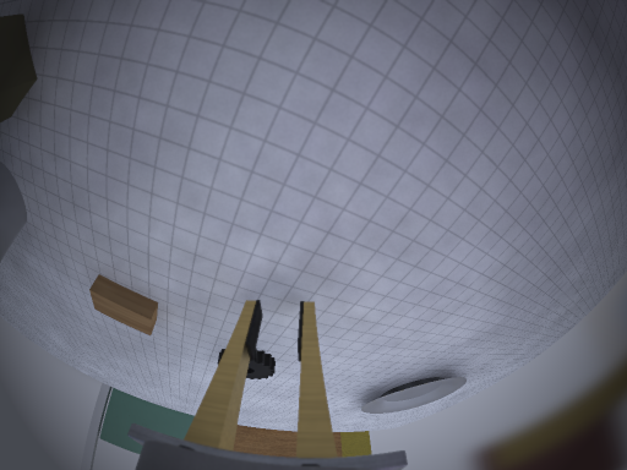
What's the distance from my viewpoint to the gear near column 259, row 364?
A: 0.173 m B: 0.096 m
A
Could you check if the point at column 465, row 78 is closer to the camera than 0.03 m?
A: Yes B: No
B
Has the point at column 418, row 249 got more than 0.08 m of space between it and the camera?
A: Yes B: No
A
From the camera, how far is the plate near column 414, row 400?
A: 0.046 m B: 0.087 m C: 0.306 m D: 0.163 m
C
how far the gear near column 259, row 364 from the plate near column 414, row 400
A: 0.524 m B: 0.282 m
B
